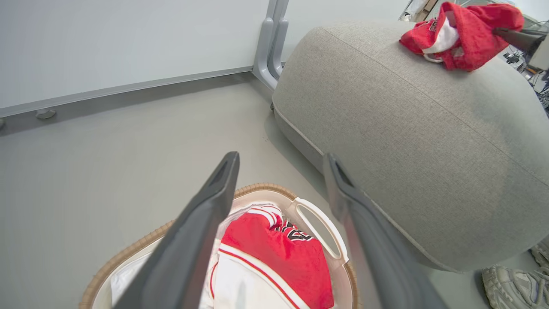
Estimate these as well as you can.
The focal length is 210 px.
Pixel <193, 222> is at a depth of 75 millimeters.
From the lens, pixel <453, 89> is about 343 millimeters away.
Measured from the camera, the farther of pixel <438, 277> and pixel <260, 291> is pixel <438, 277>.
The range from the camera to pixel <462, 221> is 335 millimeters.
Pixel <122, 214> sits 417 millimeters from the camera.
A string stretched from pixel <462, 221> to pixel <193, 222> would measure 436 millimeters.
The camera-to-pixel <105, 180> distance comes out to 449 millimeters.
